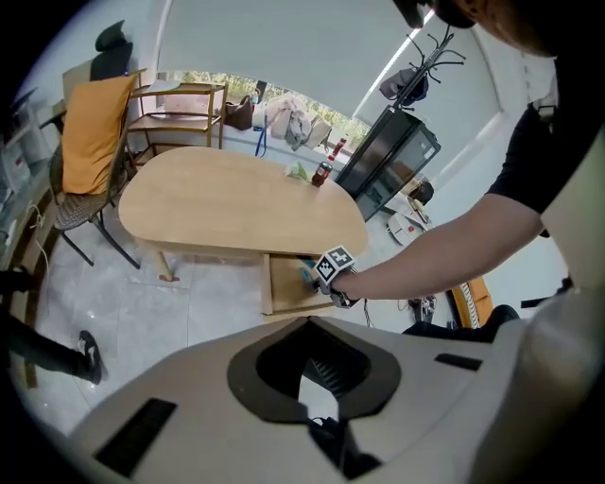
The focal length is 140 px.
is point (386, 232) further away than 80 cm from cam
yes
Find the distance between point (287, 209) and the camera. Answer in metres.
approx. 0.509 m
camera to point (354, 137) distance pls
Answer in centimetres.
approx. 128.0 cm
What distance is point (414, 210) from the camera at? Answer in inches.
approx. 56.0 in
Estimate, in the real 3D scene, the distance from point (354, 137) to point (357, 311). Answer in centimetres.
approx. 166.2 cm
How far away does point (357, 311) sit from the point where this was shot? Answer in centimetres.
approx. 95.3 cm
